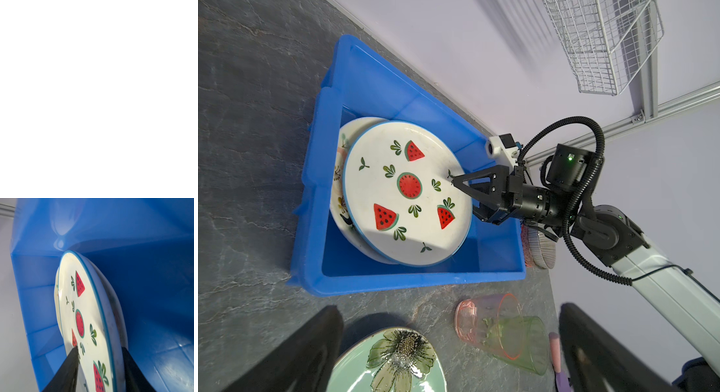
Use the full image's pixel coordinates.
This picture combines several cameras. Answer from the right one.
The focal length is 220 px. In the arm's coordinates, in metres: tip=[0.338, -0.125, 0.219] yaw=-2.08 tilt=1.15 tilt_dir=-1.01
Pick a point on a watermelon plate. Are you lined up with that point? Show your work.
Watermelon plate: pixel (406, 193)
Going straight down, the gripper lands at: (289, 316)
Error right in the image ≈ 0.095 m
Error up in the image ≈ 0.146 m
Image right, in the arm's axes = (cos(yaw), sin(yaw)) = (cos(-2.08), sin(-2.08)) = (-0.487, -0.873)
Image up, in the arm's axes = (-sin(yaw), cos(yaw)) = (0.873, -0.487)
Move = error right × image right + error up × image up = 0.095 × (-0.487, -0.873) + 0.146 × (0.873, -0.487) = (0.081, -0.154) m
New position = tip + move = (0.338, -0.125) + (0.081, -0.154) = (0.419, -0.279) m
Length of the move = √(0.081² + (-0.154)²) = 0.174 m
Lined up (within 0.02 m)? 0.174 ≥ 0.02, so no
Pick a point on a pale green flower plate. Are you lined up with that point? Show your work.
Pale green flower plate: pixel (393, 363)
Going straight down, the gripper lands at: (289, 316)
Error right in the image ≈ 0.125 m
Error up in the image ≈ -0.050 m
Image right, in the arm's axes = (cos(yaw), sin(yaw)) = (cos(-2.08), sin(-2.08)) = (-0.487, -0.873)
Image up, in the arm's axes = (-sin(yaw), cos(yaw)) = (0.873, -0.487)
Move = error right × image right + error up × image up = 0.125 × (-0.487, -0.873) + (-0.050) × (0.873, -0.487) = (-0.105, -0.085) m
New position = tip + move = (0.338, -0.125) + (-0.105, -0.085) = (0.233, -0.210) m
Length of the move = √((-0.105)² + (-0.085)²) = 0.135 m
Lined up (within 0.02 m)? 0.135 ≥ 0.02, so no
